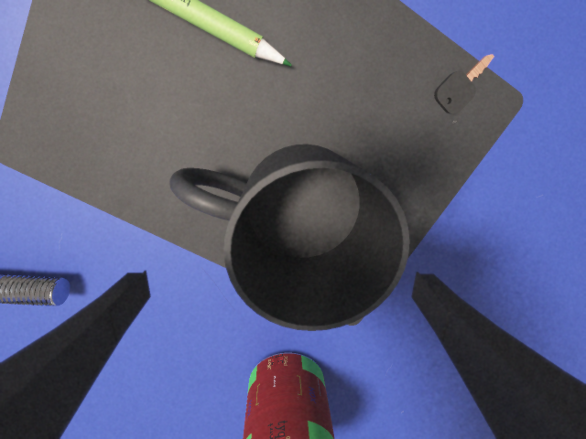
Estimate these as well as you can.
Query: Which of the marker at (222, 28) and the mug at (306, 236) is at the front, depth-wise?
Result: the marker
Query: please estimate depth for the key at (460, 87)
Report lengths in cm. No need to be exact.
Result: 19 cm
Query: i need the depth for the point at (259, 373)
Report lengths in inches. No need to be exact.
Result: 10 in
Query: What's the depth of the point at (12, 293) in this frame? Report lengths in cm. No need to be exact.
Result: 20 cm
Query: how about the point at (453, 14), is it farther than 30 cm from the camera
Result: no
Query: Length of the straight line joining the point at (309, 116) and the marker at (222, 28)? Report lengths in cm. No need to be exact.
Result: 7 cm
